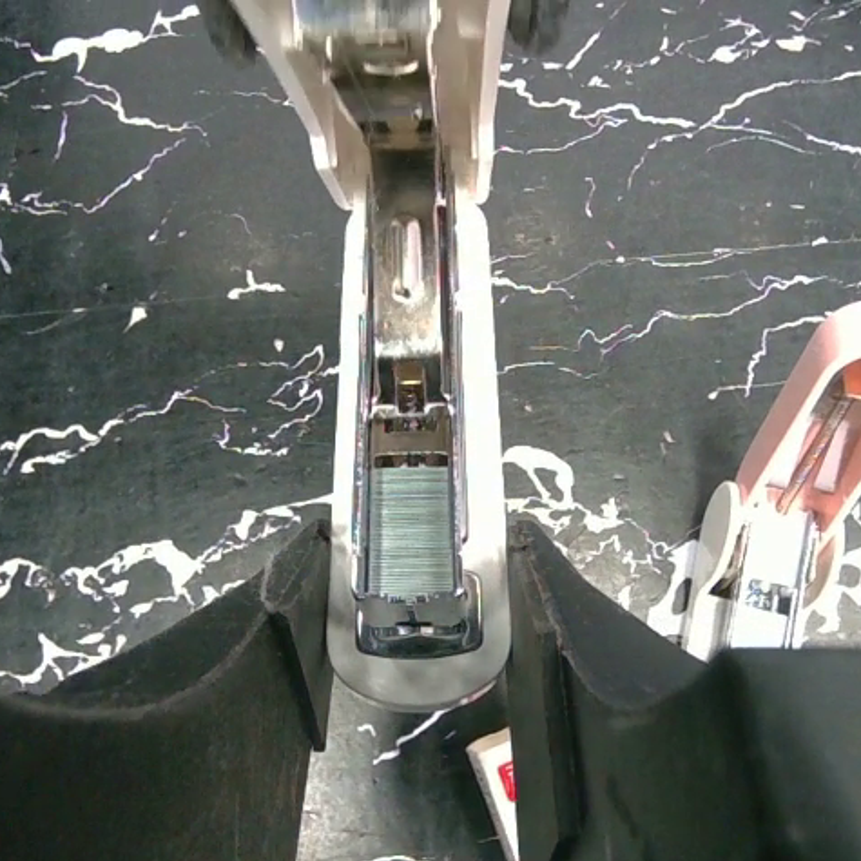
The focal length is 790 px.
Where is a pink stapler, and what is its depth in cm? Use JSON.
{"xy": [860, 390], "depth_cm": 15.2}
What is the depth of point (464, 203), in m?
0.13
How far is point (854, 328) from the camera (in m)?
0.15
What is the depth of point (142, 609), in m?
0.21
